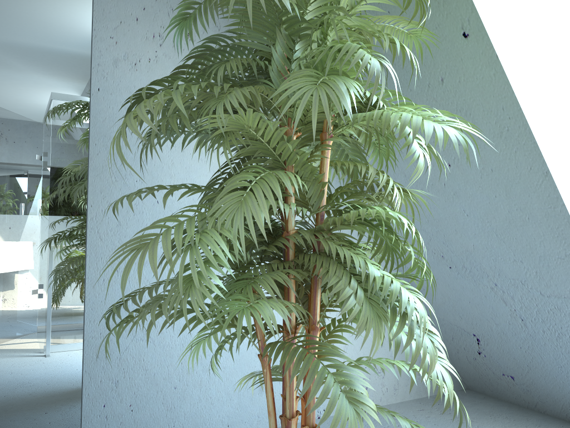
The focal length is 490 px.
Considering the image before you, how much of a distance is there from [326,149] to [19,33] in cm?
146

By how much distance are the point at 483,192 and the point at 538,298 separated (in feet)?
1.82

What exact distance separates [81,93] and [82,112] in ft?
0.25

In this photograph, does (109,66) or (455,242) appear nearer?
(109,66)

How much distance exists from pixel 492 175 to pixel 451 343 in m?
1.32

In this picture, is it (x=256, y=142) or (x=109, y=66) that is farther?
(x=109, y=66)

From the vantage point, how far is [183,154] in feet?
7.36

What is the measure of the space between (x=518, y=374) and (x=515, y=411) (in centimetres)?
24

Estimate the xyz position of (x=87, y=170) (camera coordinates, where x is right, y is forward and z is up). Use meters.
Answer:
(-0.82, 2.05, 0.18)

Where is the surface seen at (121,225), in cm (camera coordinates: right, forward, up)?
(-70, 210, -5)

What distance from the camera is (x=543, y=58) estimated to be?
1.75 metres

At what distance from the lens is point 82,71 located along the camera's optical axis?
81.2 inches

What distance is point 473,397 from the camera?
2.89 meters

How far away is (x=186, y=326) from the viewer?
119 centimetres

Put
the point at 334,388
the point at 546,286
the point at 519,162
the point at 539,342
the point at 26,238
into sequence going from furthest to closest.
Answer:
the point at 539,342 → the point at 546,286 → the point at 26,238 → the point at 519,162 → the point at 334,388

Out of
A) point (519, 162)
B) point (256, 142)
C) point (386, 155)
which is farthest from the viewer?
point (519, 162)

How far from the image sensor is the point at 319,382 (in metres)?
1.03

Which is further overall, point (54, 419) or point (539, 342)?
point (539, 342)

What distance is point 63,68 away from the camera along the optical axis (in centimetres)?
203

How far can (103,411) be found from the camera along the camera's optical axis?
203 cm

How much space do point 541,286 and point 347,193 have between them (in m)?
1.20

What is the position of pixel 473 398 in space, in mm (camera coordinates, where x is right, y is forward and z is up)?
(1101, 2876, -1075)

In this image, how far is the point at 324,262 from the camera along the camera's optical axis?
1.14 meters
